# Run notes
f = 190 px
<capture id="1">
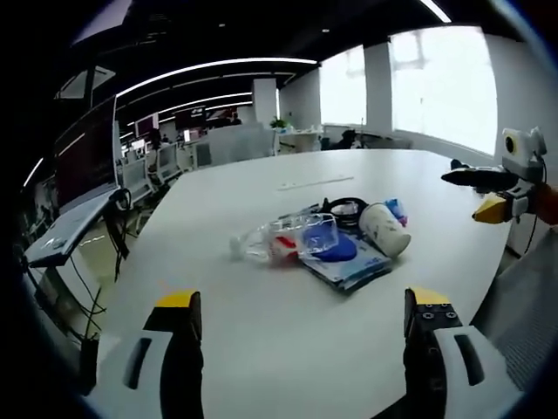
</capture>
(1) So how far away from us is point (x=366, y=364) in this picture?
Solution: around 13.6 cm
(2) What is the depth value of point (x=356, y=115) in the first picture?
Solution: around 314.0 cm
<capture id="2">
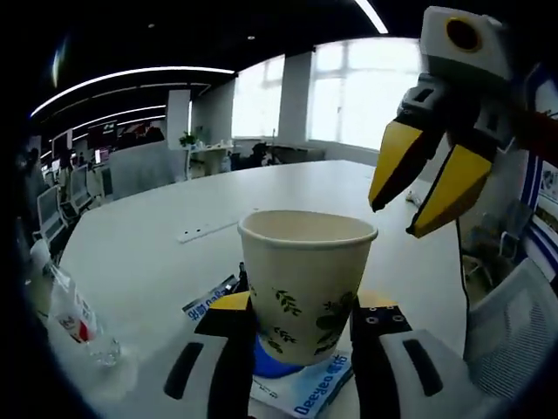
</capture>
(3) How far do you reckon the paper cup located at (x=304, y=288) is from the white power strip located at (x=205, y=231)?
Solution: around 41.1 cm
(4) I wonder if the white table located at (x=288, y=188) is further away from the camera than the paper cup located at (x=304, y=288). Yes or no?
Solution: yes
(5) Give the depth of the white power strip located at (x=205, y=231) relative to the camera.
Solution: around 41.3 cm
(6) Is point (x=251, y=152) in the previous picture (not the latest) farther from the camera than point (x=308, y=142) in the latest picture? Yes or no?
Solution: no
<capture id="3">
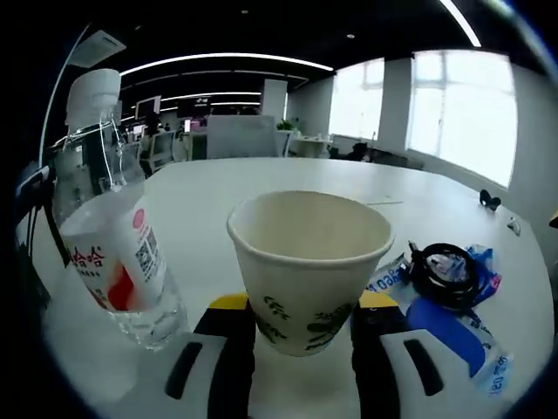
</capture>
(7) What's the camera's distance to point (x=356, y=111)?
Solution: around 320.6 cm
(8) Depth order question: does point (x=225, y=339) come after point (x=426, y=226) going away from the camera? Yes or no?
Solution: no
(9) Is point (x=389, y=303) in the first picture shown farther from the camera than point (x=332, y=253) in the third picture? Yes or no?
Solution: yes
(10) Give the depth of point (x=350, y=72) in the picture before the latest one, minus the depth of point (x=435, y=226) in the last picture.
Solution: 168.3 cm
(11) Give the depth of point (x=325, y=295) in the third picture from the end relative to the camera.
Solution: around 23.0 cm
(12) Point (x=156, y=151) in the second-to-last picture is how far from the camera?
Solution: around 86.1 cm
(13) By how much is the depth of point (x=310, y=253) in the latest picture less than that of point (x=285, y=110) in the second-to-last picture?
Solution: 271.5 cm
